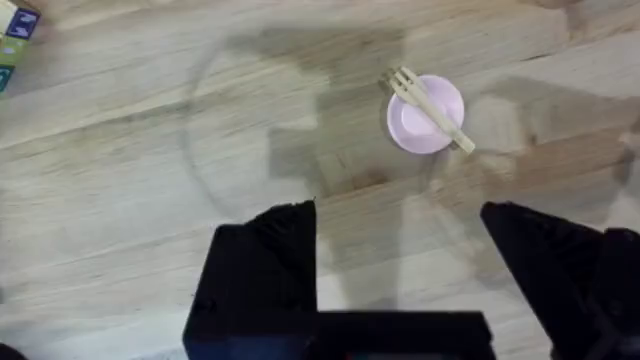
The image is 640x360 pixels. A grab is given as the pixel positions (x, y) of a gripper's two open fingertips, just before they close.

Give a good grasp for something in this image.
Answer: [[420, 157], [435, 70]]

